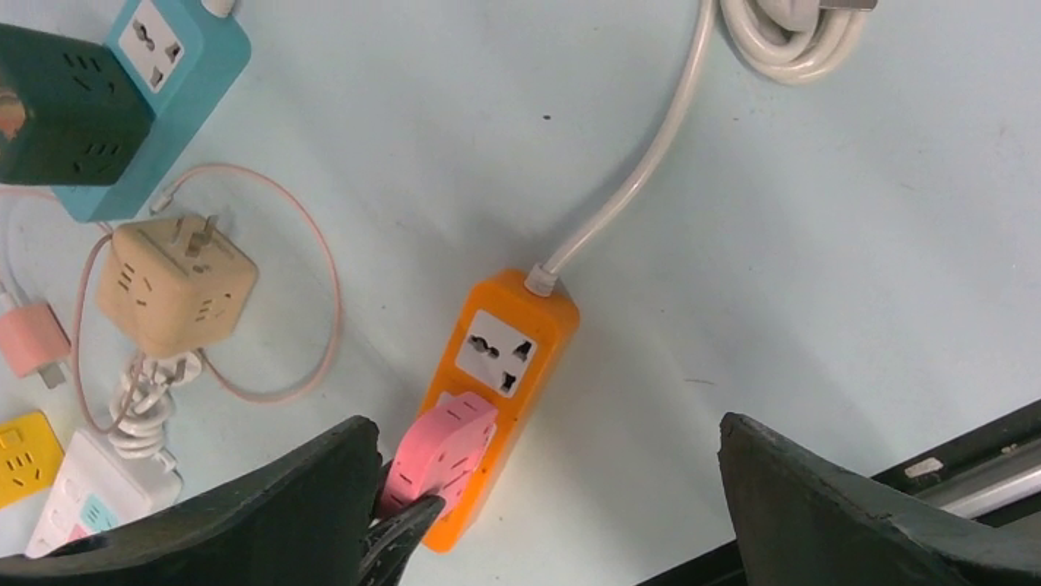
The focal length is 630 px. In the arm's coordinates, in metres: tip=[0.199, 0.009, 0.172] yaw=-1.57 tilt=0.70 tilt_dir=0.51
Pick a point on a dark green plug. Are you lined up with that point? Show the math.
Dark green plug: pixel (47, 108)
Where the gripper would land if lowered straight down: (679, 299)
Offset right in the image ≈ -0.273 m
Offset up in the image ≈ 0.085 m
Image right, in the arm's axes = (cos(yaw), sin(yaw)) = (cos(-1.57), sin(-1.57)) = (0.001, -1.000)
Image up, in the arm's axes = (-sin(yaw), cos(yaw)) = (1.000, 0.001)
Move = offset right × image right + offset up × image up = -0.273 × (0.001, -1.000) + 0.085 × (1.000, 0.001) = (0.085, 0.273) m
New position = tip + move = (0.199, 0.009) + (0.085, 0.273) = (0.284, 0.282) m
Distance to move = √(0.085² + 0.273²) = 0.286 m
Lined up (within 0.02 m)? 0.286 ≥ 0.02, so no
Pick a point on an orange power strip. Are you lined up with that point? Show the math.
Orange power strip: pixel (516, 328)
Where the gripper would land if lowered straight down: (679, 299)
Offset right in the image ≈ -0.069 m
Offset up in the image ≈ -0.013 m
Image right, in the arm's axes = (cos(yaw), sin(yaw)) = (cos(-1.57), sin(-1.57)) = (0.001, -1.000)
Image up, in the arm's axes = (-sin(yaw), cos(yaw)) = (1.000, 0.001)
Move = offset right × image right + offset up × image up = -0.069 × (0.001, -1.000) + (-0.013) × (1.000, 0.001) = (-0.013, 0.069) m
New position = tip + move = (0.199, 0.009) + (-0.013, 0.069) = (0.186, 0.078) m
Distance to move = √((-0.013)² + 0.069²) = 0.070 m
Lined up (within 0.02 m)? 0.070 ≥ 0.02, so no
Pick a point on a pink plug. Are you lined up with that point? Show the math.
Pink plug: pixel (447, 437)
Where the gripper would land if lowered straight down: (679, 299)
Offset right in the image ≈ -0.078 m
Offset up in the image ≈ -0.049 m
Image right, in the arm's axes = (cos(yaw), sin(yaw)) = (cos(-1.57), sin(-1.57)) = (0.001, -1.000)
Image up, in the arm's axes = (-sin(yaw), cos(yaw)) = (1.000, 0.001)
Move = offset right × image right + offset up × image up = -0.078 × (0.001, -1.000) + (-0.049) × (1.000, 0.001) = (-0.049, 0.078) m
New position = tip + move = (0.199, 0.009) + (-0.049, 0.078) = (0.150, 0.087) m
Distance to move = √((-0.049)² + 0.078²) = 0.092 m
Lined up (within 0.02 m)? 0.092 ≥ 0.02, so no
